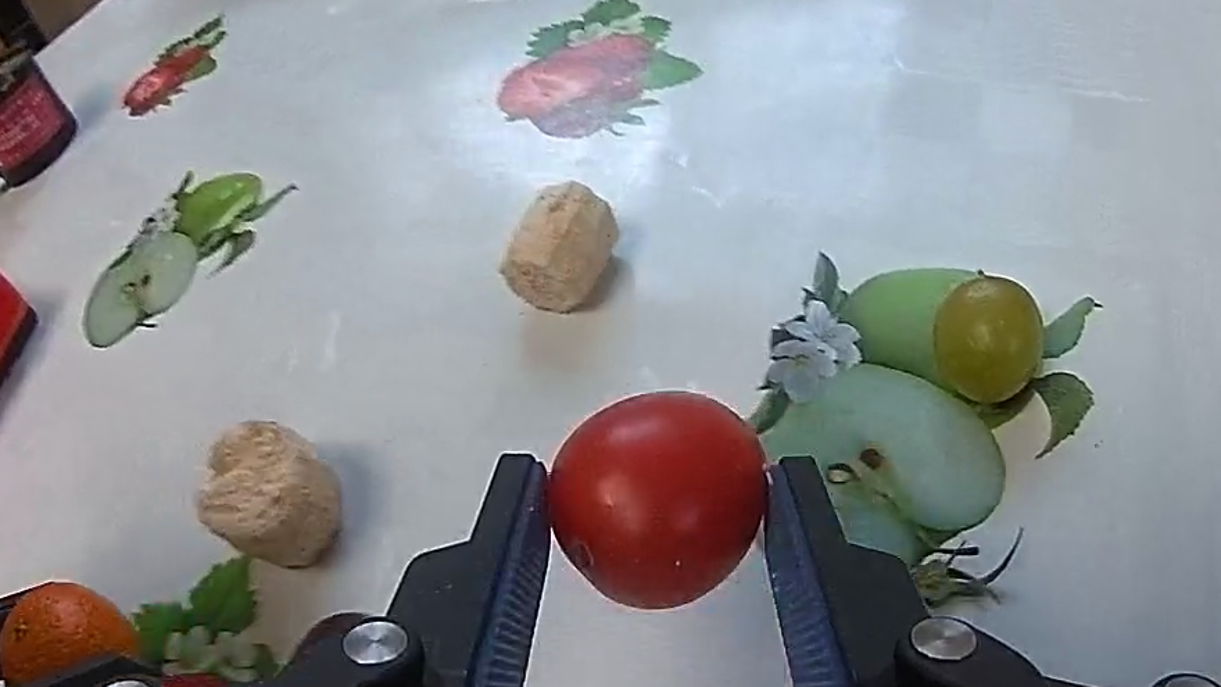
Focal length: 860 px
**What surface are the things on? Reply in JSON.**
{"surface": "white table covering with printed fruit pictures"}

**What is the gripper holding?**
A red tomato

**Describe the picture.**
A black two-fingered gripper holds a red tomato above a white fruit-print surface, with two beige lumps, a greenish round fruit and an orange fruit nearby.

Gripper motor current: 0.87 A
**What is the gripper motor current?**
The gripper motor current is 0.87 A.

**gripper aperture needed for the tomato at pixel (658, 516)? Give it in meters. Tell me briefly.**
Just about 0.032 metres.

